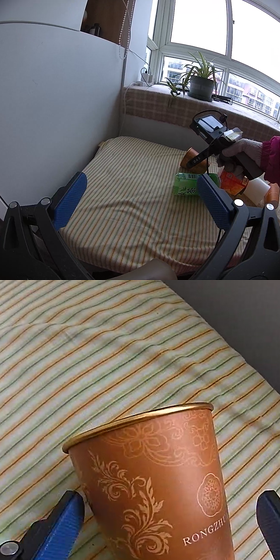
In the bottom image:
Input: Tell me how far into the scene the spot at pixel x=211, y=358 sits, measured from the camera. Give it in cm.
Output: 17.8 cm
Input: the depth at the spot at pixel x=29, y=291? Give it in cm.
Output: 18.5 cm
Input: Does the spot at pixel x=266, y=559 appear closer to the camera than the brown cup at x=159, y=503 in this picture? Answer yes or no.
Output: No
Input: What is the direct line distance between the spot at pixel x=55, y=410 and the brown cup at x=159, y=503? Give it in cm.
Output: 9.7 cm
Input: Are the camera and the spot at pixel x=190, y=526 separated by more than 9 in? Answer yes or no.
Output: No
